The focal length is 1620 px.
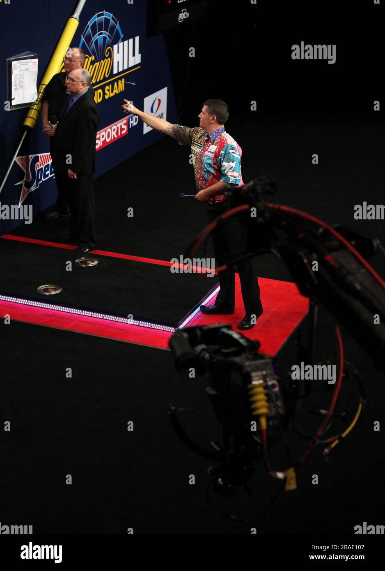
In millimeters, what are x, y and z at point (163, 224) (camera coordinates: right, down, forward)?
(-355, -748, 19937)

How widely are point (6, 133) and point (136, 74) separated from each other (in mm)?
5892

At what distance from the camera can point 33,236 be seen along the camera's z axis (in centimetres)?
1853

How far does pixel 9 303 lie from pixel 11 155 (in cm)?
323

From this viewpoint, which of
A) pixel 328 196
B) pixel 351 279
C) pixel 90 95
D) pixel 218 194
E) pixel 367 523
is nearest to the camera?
pixel 351 279

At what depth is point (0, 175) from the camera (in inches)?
706

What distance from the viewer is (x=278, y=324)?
14.9 meters

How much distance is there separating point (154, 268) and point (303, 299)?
74.2 inches

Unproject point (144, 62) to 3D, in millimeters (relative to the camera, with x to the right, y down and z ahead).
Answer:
(-707, -3266, 23828)

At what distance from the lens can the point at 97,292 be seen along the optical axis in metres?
15.8

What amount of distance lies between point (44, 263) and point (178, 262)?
4.90 ft

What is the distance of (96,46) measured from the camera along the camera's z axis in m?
20.7

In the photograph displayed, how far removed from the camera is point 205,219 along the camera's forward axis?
67.3 ft

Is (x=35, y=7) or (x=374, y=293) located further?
(x=35, y=7)

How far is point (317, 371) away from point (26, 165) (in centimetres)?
1308

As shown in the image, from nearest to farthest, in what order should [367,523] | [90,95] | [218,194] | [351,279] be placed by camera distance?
[351,279] < [367,523] < [218,194] < [90,95]

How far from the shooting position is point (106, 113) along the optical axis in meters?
22.0

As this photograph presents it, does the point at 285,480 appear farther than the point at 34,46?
No

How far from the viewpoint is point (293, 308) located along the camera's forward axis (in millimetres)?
15578

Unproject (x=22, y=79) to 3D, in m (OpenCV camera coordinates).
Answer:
(-1.85, -2.25, 17.75)

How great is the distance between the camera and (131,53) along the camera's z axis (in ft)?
74.8

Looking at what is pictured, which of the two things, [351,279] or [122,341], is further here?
[122,341]

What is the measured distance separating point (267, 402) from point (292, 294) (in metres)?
10.6
